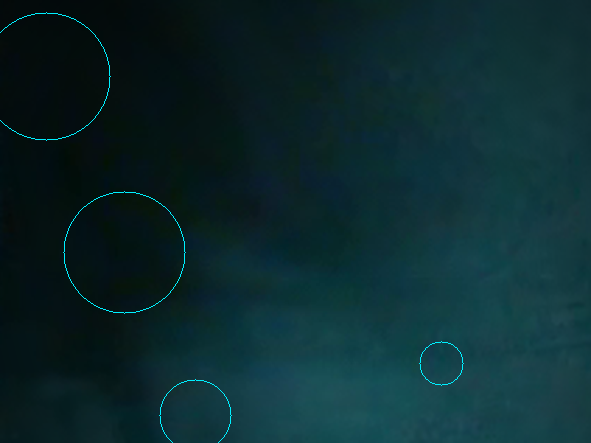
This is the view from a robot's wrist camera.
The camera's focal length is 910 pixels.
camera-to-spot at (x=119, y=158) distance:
13 cm
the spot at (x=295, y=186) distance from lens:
14 cm
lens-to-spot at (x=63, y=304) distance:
13 cm
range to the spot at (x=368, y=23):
15 cm
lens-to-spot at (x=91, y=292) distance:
13 cm
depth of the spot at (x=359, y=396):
14 cm
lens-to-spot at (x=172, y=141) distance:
13 cm
